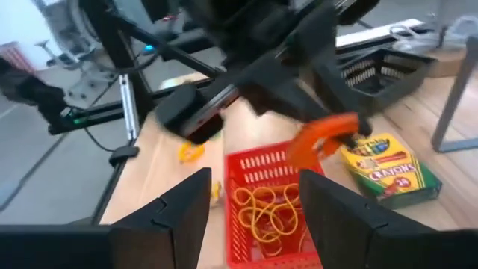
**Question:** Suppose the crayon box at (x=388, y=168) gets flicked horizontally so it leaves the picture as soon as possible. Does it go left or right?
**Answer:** right

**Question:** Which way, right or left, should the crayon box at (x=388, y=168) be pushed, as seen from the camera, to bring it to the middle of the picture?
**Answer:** left

